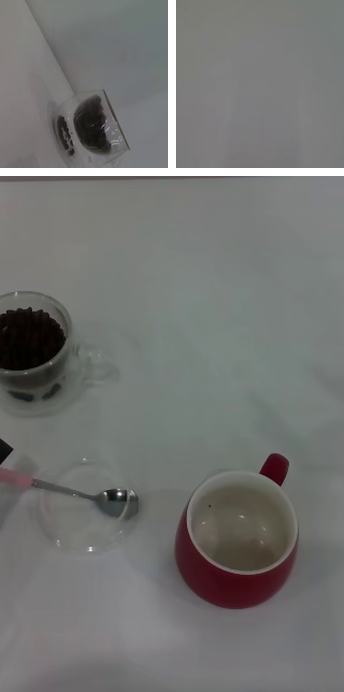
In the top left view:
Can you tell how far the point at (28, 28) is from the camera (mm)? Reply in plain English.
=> The point at (28, 28) lies at roughly 379 mm from the camera.
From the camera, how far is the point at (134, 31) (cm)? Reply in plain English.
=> Measured from the camera, the point at (134, 31) is 52.7 cm away.
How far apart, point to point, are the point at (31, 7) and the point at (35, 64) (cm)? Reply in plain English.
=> Straight-line distance, the point at (31, 7) to the point at (35, 64): 20.1 cm.
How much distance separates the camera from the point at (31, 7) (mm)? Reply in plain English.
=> The camera is separated from the point at (31, 7) by 467 mm.
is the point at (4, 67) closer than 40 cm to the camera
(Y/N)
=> Y
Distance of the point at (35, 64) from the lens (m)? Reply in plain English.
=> Along the camera's viewing axis, the point at (35, 64) is 0.326 m out.
